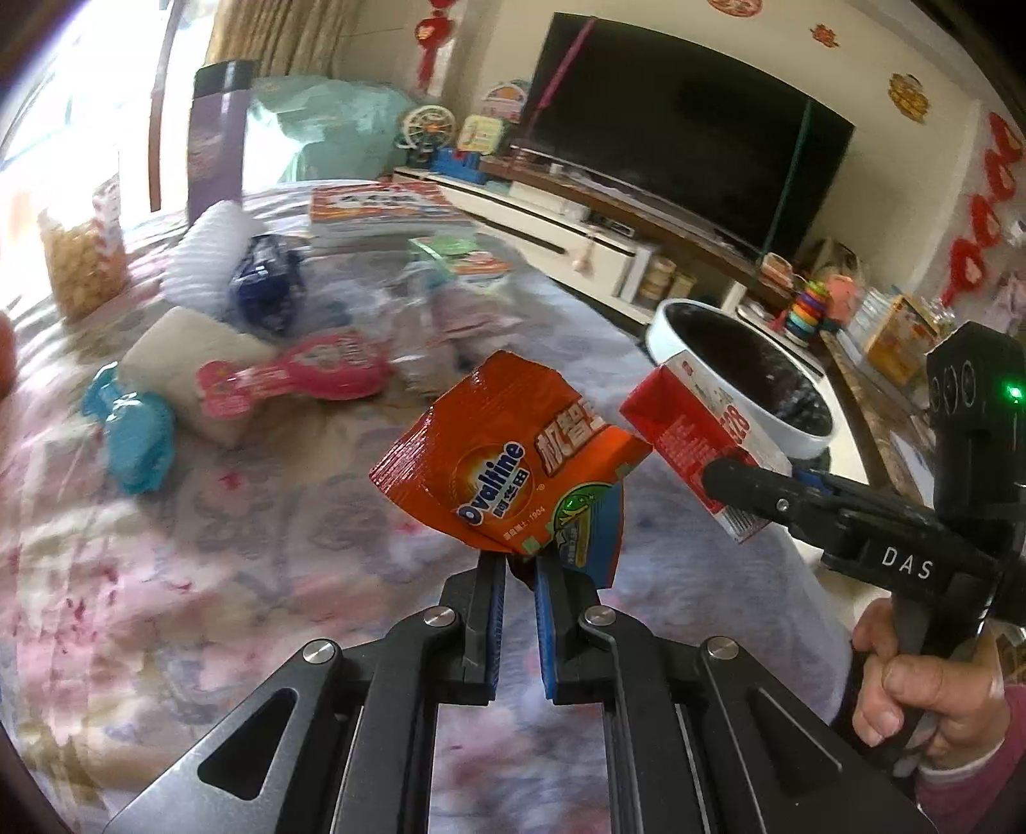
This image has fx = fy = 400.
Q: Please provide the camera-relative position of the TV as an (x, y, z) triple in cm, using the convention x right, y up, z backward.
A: (53.4, 113.1, -96.0)
